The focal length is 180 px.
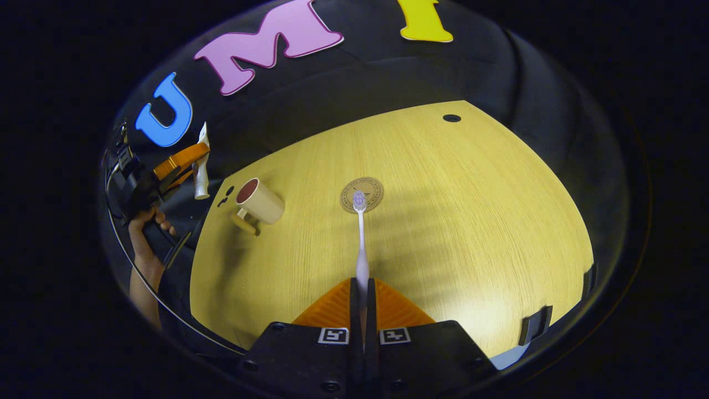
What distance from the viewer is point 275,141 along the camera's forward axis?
0.558 m

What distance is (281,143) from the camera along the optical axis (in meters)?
0.577

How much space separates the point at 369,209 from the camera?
329 mm

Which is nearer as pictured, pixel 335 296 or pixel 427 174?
pixel 335 296

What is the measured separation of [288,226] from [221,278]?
27.9 cm

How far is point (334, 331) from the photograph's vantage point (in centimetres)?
6.4

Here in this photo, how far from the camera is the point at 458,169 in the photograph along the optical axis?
315 mm

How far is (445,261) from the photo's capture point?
22.8cm

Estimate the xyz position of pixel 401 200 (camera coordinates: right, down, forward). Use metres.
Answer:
(0.083, -0.008, 0.320)

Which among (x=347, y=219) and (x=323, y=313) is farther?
(x=347, y=219)

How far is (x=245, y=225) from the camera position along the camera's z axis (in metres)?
0.340

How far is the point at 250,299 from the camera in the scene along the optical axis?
0.915 feet

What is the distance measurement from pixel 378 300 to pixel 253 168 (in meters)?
0.702

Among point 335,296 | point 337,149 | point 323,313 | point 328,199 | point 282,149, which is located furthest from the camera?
point 282,149

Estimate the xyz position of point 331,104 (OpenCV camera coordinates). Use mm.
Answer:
(-75, -344, 457)

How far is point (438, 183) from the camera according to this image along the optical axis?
0.313 metres

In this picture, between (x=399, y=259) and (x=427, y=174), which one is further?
(x=427, y=174)

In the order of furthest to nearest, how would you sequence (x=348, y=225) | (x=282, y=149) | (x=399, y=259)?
(x=282, y=149)
(x=348, y=225)
(x=399, y=259)

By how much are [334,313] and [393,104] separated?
60.5cm

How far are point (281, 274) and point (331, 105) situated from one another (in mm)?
527

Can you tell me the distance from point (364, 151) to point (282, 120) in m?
0.299

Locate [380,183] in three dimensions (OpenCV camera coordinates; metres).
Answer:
(0.050, -0.048, 0.359)

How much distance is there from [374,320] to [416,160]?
36.2 centimetres
